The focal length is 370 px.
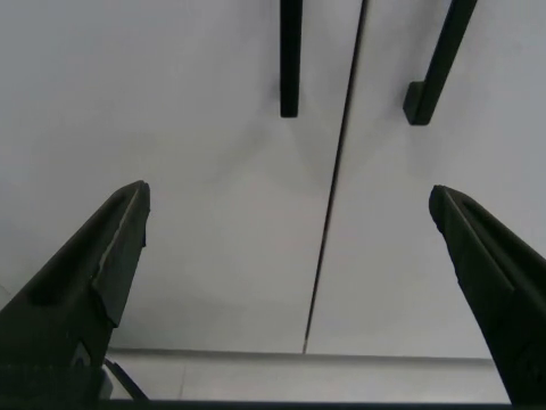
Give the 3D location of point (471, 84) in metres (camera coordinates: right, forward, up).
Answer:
(0.122, 0.230, 0.074)

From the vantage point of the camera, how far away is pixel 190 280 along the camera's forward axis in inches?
16.70

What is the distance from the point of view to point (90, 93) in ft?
0.776

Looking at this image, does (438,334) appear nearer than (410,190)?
No

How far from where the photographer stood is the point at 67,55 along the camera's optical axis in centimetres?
21.4

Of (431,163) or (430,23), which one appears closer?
(430,23)

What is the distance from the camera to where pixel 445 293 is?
42.9 cm

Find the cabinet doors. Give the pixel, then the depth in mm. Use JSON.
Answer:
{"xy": [130, 114], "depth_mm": 250}

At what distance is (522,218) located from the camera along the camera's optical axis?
1.074ft

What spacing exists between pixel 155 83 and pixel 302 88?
0.092 m

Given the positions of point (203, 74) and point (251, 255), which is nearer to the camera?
point (203, 74)

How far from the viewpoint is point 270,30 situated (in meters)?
0.207

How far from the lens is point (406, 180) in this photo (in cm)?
29.5

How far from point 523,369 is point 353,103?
0.189 m

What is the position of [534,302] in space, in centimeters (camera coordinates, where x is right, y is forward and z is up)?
(5.4, 7.8, -2.0)

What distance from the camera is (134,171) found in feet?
0.958

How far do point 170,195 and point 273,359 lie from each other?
1.517 feet

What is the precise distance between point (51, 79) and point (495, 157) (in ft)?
1.007
